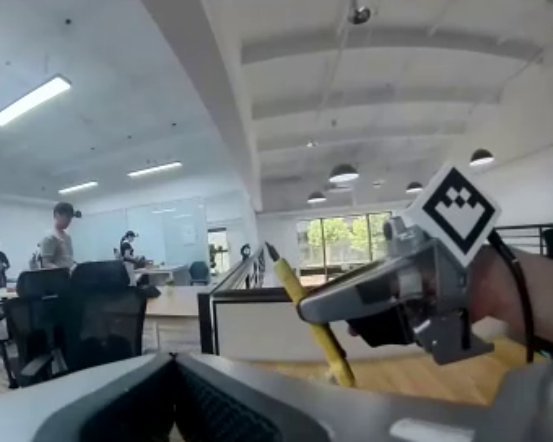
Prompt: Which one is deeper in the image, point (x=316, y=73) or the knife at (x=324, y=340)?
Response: point (x=316, y=73)

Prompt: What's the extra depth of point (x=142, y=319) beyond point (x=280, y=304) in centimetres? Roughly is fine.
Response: 22

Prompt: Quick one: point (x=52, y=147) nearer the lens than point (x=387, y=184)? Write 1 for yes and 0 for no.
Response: 1

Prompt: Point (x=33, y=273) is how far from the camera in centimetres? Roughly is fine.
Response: 84

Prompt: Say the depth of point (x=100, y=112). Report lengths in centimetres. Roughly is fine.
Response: 334

